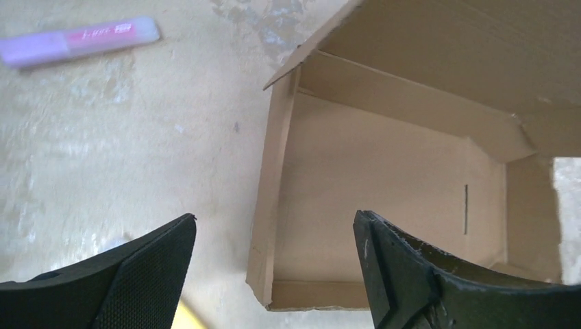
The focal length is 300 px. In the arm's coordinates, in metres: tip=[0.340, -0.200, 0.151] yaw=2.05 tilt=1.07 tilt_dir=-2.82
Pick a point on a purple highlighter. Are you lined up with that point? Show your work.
Purple highlighter: at (37, 48)
Where the gripper would land if lowered straight down: (253, 220)
Offset right in the picture ≈ -0.174 m
Offset up in the picture ≈ 0.136 m
Picture right, in the arm's axes = (cos(yaw), sin(yaw)) = (cos(2.05), sin(2.05)) = (-0.461, 0.887)
Picture up, in the arm's axes = (-sin(yaw), cos(yaw)) = (-0.887, -0.461)
Move = offset right · picture right + offset up · picture up = -0.174 · (-0.461, 0.887) + 0.136 · (-0.887, -0.461) = (-0.040, -0.217) m
Target = tip + move = (0.340, -0.200) + (-0.040, -0.217) = (0.300, -0.417) m
Distance to move = √((-0.040)² + (-0.217)²) = 0.221 m
Lined up (within 0.02 m)? 0.221 ≥ 0.02, so no
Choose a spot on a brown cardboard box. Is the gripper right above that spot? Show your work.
Brown cardboard box: at (424, 116)
Where the gripper would land if lowered straight down: (253, 220)
Offset right in the picture ≈ 0.185 m
Offset up in the picture ≈ 0.113 m
Picture right, in the arm's axes = (cos(yaw), sin(yaw)) = (cos(2.05), sin(2.05)) = (-0.461, 0.887)
Picture up, in the arm's axes = (-sin(yaw), cos(yaw)) = (-0.887, -0.461)
Move = offset right · picture right + offset up · picture up = 0.185 · (-0.461, 0.887) + 0.113 · (-0.887, -0.461) = (-0.186, 0.112) m
Target = tip + move = (0.340, -0.200) + (-0.186, 0.112) = (0.154, -0.088) m
Distance to move = √((-0.186)² + 0.112²) = 0.217 m
Lined up (within 0.02 m)? 0.217 ≥ 0.02, so no
